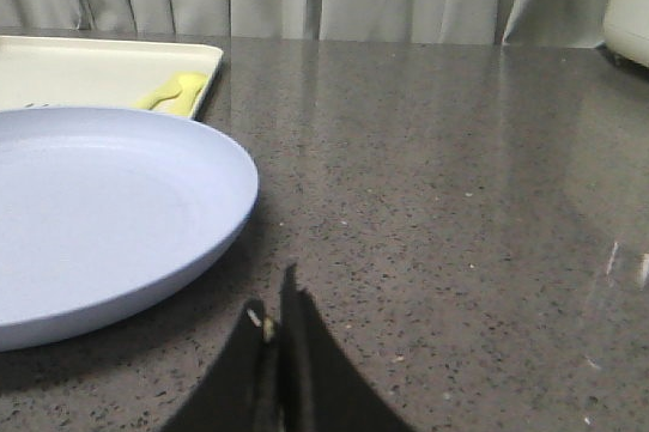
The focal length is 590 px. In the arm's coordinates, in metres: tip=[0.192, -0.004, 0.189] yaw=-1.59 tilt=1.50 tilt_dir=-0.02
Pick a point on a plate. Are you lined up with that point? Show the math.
Plate: pixel (43, 224)
Where the gripper would land if it went straight down: below the picture
Gap right in the picture ≈ -0.122 m
Gap up in the picture ≈ 0.180 m
Picture right, in the arm's axes = (cos(yaw), sin(yaw)) = (cos(-1.59), sin(-1.59)) = (-0.019, -1.000)
Picture up, in the arm's axes = (-sin(yaw), cos(yaw)) = (1.000, -0.019)
Move = gap right × picture right + gap up × picture up = -0.122 × (-0.019, -1.000) + 0.180 × (1.000, -0.019) = (0.182, 0.119) m
Goal = tip + move = (0.192, -0.004) + (0.182, 0.119) = (0.374, 0.115) m
Length of the move = √(0.182² + 0.119²) = 0.217 m
Lined up (within 0.02 m)? 0.217 ≥ 0.02, so no
